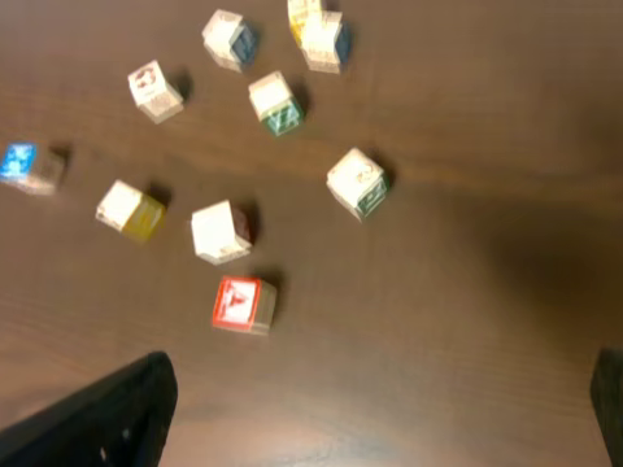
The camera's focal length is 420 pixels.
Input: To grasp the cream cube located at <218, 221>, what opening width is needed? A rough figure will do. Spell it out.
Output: Four centimetres
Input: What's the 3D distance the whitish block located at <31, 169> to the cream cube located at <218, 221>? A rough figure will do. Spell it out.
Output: Nineteen centimetres
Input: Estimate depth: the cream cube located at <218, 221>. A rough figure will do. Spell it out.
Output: Thirty-one centimetres
